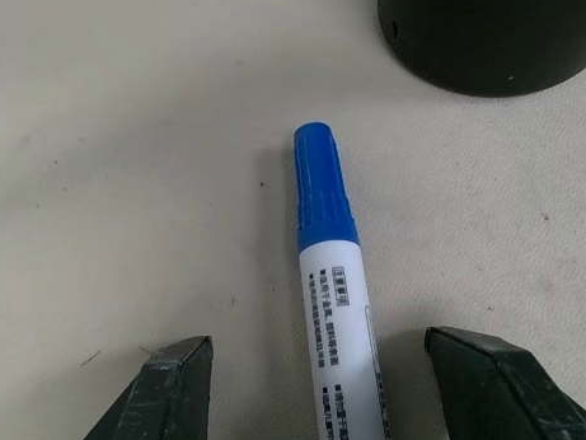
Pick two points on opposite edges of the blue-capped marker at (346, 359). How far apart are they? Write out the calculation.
Physical size ≈ 1.3 cm
Edge pixels: (311, 363), (376, 356)
Apparent size = √((376 − 311)² + (363 − 356)²) = 65 px
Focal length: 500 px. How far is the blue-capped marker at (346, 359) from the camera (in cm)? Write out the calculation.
Depth = focal length × physical size ÷ apparent size = 500 × 1.3 ÷ 65 = 10.0 cm
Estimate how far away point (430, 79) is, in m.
0.133
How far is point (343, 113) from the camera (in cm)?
13.6
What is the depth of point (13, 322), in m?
0.128
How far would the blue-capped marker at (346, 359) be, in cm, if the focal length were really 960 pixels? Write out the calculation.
Depth = focal length × physical size ÷ apparent size = 960 × 1.3 ÷ 65 = 19.2 cm
